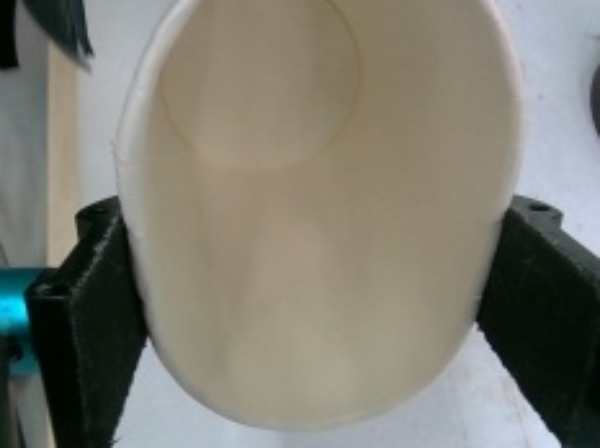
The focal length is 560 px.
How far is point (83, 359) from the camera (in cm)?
7.5
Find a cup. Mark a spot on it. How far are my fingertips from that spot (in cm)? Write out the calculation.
Where the fingertips would meet: pixel (312, 294), depth ≈ 11.2 cm
Cup: pixel (302, 173), depth ≈ 15.9 cm
Forward = object depth - fingertip depth = 15.9 - 11.2 = 4.7 cm
Right of the fingertips ≈ 0.1 cm
Down from the fingertips ≈ -3.1 cm
Total distance = sqrt(forward^2 + right^2 + down^2) = sqrt(4.7^2 + 0.1^2 + (-3.1)^2) = 5.6 cm
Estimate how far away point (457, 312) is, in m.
0.105
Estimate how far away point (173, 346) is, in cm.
9.5
